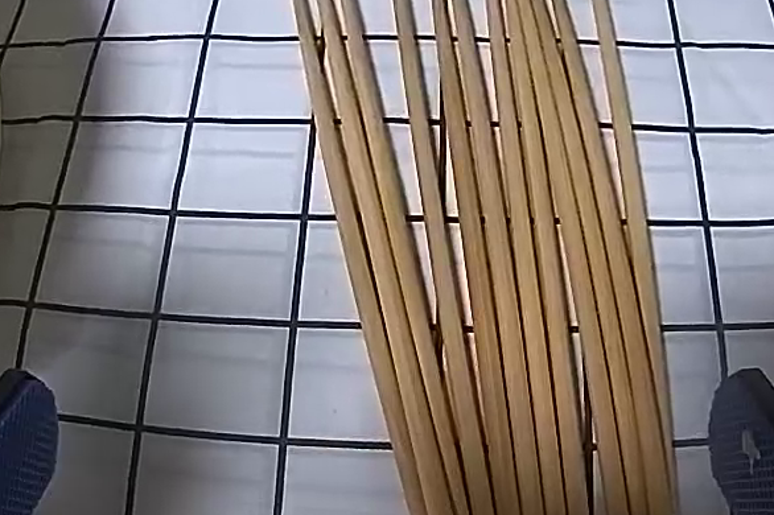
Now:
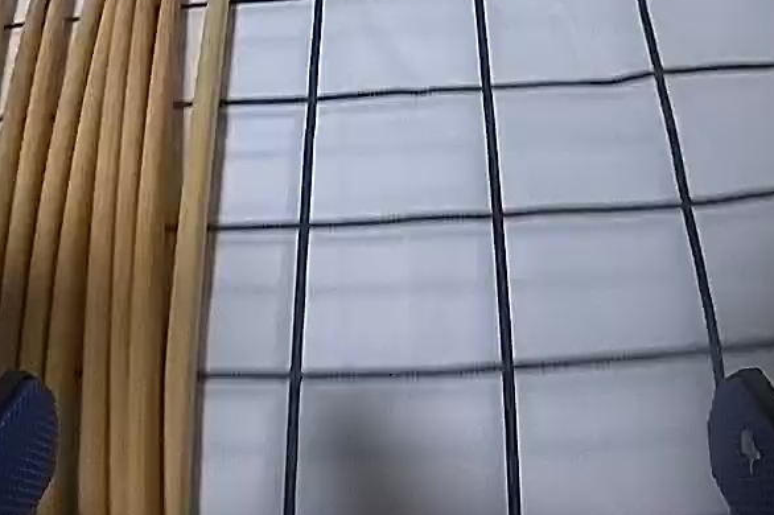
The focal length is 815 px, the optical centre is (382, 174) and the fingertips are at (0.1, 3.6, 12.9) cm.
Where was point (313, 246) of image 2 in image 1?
[713, 239]
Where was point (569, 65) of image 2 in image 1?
out of view
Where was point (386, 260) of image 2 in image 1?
[763, 249]
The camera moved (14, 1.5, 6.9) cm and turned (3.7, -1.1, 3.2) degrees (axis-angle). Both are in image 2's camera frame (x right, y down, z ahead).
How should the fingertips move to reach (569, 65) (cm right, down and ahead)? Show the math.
Same point in image 1: out of view, so can't triangulate
Estimated depth ≈ 21.3 cm
Right of the camera = (x − centre x) × depth ÷ focal length = (569 − 382) × 21.3 ÷ 815 = 4.9 cm
Down from the camera = (y − centre y) × depth ÷ focal length = (65 − 174) × 21.3 ÷ 815 = -2.8 cm
Offset = (right, down, depth) − fingertips = (4.9, -2.8, 21.3) − (0.1, 3.6, 12.9) = (4.8, -6.4, 8.4) cm
Between the fingers? no
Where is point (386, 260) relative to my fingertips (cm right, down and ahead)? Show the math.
Same point in image 1: (763, 249)
Lens distortion: too large to triangulate
Estimated depth ≈ 19.0 cm
Right of the camera = (x − centre x) × depth ÷ focal length = (386 − 382) × 19.0 ÷ 815 = 0.1 cm
Down from the camera = (y − centre y) × depth ÷ focal length = (260 − 174) × 19.0 ÷ 815 = 2.0 cm
Offset = (right, down, depth) − fingertips = (0.1, 2.0, 19.0) − (0.1, 3.6, 12.9) = (0.0, -1.6, 6.1) cm
Between the fingers? no
